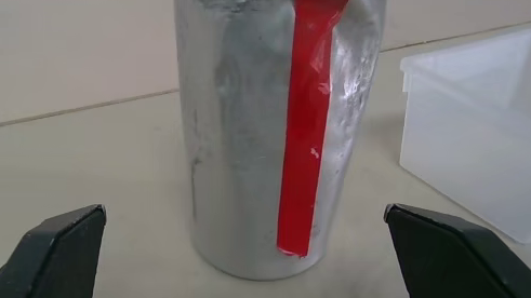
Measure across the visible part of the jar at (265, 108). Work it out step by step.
Real size ≈ 5.0 cm
Edges: (181, 108), (363, 108)
Size in pixels = 363 - 181 = 182 px
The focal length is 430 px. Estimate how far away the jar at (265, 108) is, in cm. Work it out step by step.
Depth = focal length × real size / size in pixels = 430 × 5.0 / 182 = 11.8 cm
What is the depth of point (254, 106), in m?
0.107
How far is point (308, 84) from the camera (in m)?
0.103
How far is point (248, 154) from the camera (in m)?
0.116
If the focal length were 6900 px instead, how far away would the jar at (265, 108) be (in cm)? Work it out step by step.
Depth = focal length × real size / size in pixels = 6900 × 5.0 / 182 = 189.6 cm
